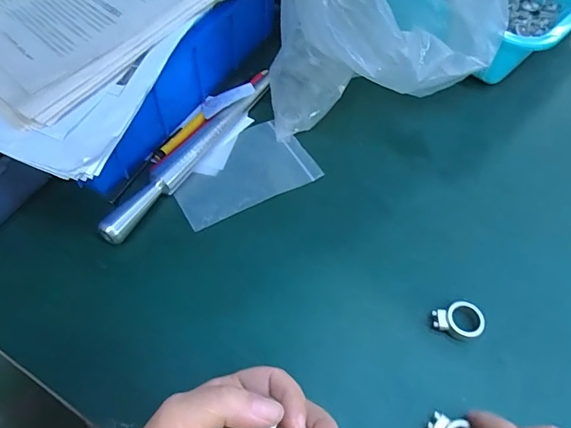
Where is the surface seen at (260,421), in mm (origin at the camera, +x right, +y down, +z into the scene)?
(-12, 102, 219)

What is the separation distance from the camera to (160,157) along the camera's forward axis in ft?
1.282

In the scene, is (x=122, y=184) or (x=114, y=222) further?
(x=122, y=184)

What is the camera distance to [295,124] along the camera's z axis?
415 mm

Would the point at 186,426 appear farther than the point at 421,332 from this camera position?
No

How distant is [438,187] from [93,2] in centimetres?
32.0

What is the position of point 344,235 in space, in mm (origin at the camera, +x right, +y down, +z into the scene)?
(47, 17, 361)

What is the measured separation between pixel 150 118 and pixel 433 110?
0.271 meters

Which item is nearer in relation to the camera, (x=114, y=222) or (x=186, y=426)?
(x=186, y=426)

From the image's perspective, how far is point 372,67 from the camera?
1.071ft

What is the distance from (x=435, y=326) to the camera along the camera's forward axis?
32.3cm

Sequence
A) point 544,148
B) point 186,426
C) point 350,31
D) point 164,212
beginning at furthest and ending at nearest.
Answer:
1. point 544,148
2. point 164,212
3. point 350,31
4. point 186,426

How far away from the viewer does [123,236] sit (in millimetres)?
342

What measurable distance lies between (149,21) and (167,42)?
0.027 m

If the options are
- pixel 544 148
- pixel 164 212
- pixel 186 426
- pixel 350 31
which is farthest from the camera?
pixel 544 148

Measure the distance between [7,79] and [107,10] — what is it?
3.58 inches

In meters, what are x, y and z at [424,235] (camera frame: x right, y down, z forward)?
(0.113, 0.018, 0.369)

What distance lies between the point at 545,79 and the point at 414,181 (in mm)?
219

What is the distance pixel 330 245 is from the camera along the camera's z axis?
354mm

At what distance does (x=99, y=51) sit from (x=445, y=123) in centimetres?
31.5

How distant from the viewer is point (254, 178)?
38.9cm

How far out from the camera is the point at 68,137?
284 millimetres

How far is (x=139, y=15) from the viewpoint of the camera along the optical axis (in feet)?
1.078
